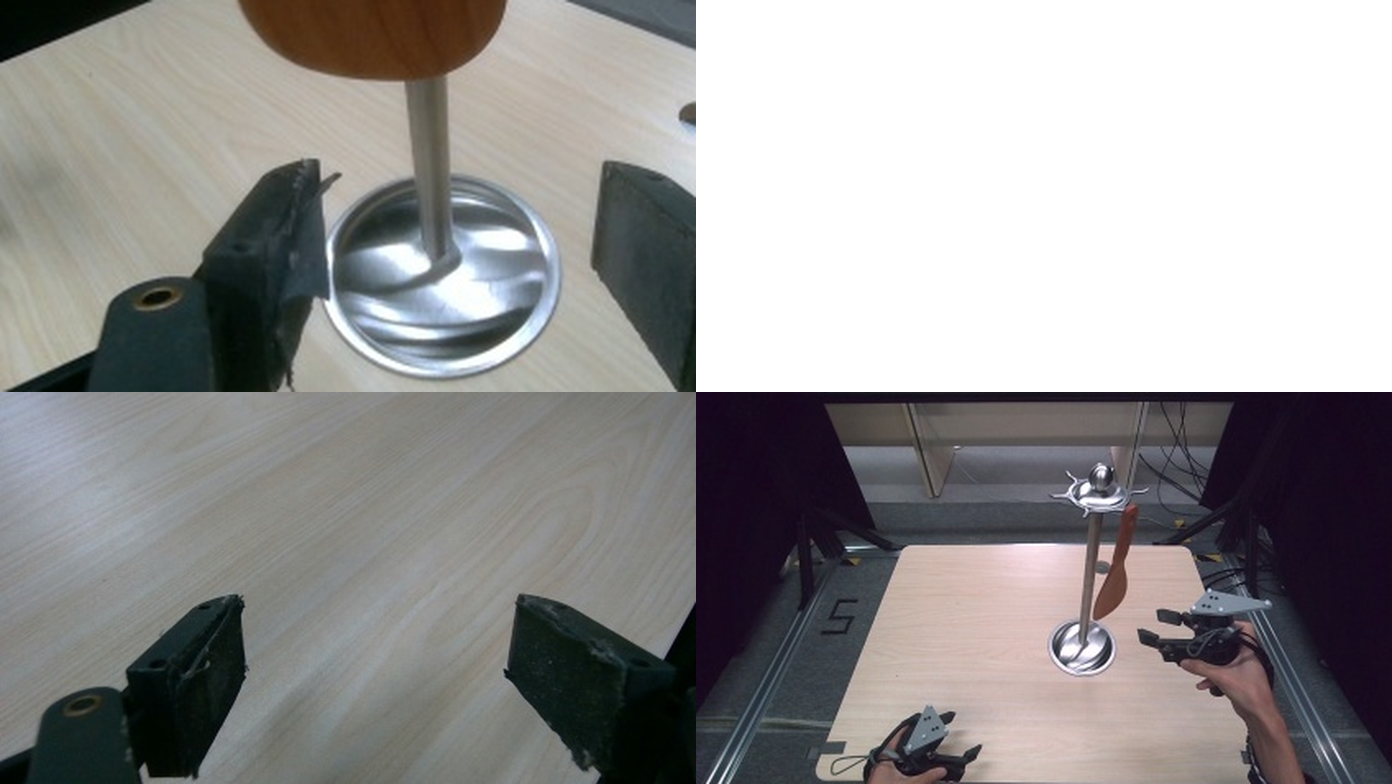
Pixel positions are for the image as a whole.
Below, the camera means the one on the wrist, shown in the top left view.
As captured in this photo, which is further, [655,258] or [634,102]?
[634,102]

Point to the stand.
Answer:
[427, 167]

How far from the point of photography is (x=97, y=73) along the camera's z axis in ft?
1.722

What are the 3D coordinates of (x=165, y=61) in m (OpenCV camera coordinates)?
(-0.175, -0.131, 0.521)

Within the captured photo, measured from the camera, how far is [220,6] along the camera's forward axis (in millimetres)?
578

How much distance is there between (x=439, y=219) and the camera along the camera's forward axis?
297mm

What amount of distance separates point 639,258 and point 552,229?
0.257 metres

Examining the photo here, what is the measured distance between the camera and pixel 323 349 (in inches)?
11.93

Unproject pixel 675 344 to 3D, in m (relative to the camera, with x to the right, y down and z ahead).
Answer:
(0.048, 0.022, 0.073)

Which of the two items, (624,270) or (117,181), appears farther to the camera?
(117,181)

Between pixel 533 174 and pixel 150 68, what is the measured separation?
1.216 ft

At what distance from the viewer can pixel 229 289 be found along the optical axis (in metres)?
0.072

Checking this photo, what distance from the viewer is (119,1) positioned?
0.835 meters

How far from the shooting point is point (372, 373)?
11.39 inches

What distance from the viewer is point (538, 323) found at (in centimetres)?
28.4

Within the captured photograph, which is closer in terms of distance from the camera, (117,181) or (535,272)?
(535,272)

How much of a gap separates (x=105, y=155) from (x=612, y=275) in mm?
429

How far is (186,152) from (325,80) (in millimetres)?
131
